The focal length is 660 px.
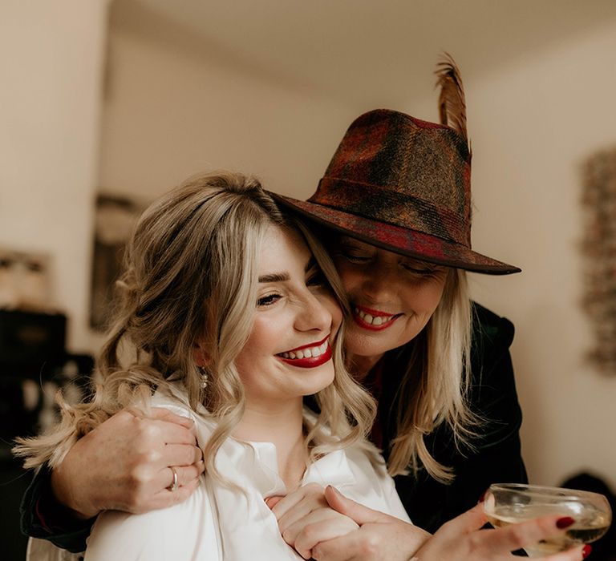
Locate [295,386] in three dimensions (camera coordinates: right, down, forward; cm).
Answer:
(-2, 21, 128)

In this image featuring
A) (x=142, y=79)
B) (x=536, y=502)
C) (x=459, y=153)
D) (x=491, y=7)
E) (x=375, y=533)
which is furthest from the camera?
(x=142, y=79)

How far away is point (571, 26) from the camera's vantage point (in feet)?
11.0

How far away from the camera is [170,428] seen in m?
1.22

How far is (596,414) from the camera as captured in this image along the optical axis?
3344 millimetres

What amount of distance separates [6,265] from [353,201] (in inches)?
92.5

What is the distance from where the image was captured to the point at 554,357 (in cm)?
354

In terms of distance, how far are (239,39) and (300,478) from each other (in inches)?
116

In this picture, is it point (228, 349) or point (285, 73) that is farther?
point (285, 73)

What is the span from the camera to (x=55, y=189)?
3336mm

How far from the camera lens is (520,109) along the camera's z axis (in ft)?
12.2

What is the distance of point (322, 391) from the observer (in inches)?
61.0

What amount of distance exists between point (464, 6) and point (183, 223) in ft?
8.17

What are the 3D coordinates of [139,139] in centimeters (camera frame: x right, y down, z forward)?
(-96, -81, 379)

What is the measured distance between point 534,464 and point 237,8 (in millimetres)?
2919

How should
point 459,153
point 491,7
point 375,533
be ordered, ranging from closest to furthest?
point 375,533, point 459,153, point 491,7

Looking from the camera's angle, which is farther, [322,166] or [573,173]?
[322,166]

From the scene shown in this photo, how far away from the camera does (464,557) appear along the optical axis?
1.04 metres

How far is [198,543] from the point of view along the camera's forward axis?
1.16 metres

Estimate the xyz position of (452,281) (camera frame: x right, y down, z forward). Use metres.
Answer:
(0.35, 0.00, 1.61)

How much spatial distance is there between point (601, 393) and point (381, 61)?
2.13 metres

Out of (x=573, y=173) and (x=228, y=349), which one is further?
(x=573, y=173)

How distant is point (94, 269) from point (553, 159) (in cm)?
255
